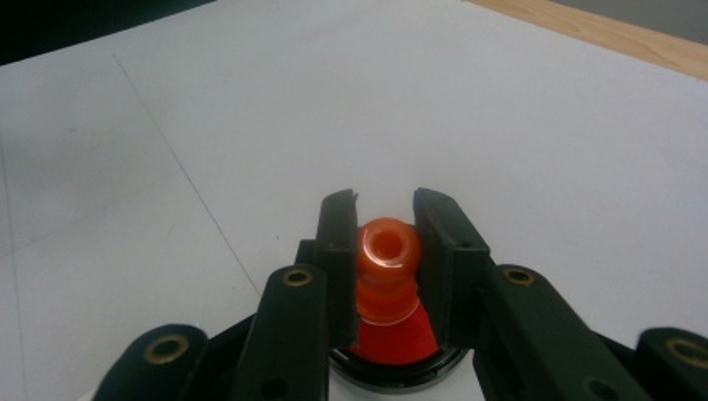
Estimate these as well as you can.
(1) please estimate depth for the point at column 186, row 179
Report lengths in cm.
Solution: 21.2 cm
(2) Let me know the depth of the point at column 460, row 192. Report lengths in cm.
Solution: 18.9 cm
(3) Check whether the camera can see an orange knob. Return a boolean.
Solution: true
